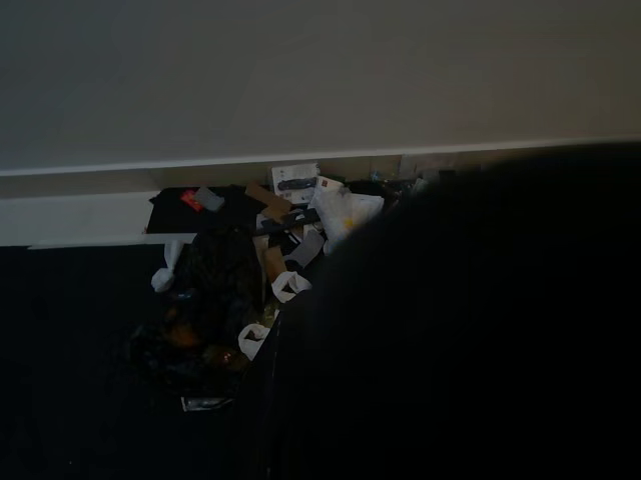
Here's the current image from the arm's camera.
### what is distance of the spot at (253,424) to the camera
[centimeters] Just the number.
7.5

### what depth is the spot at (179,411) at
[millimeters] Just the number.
720

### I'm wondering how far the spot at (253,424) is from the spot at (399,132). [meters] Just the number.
0.815

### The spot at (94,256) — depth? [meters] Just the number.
0.889

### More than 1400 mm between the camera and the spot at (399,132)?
No

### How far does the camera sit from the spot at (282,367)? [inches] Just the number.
3.5

